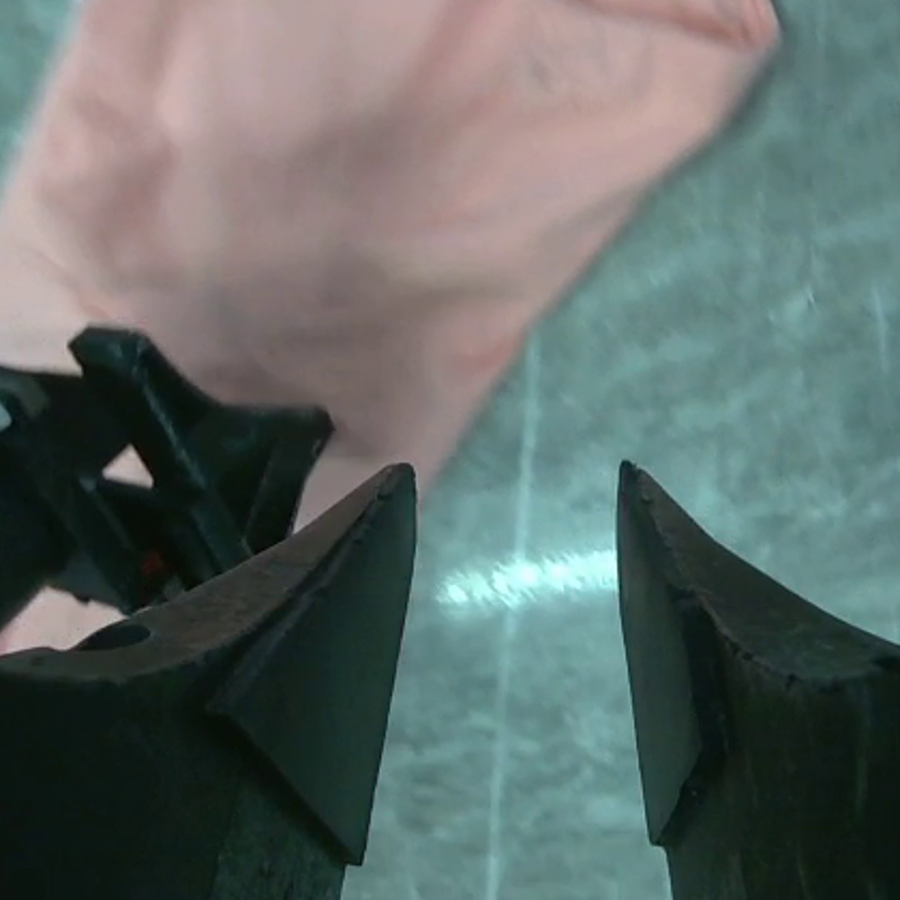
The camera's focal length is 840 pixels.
<question>Check whether the cloth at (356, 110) sits less than 10 cm away from the jaw tips. Yes or no?</question>
<answer>no</answer>
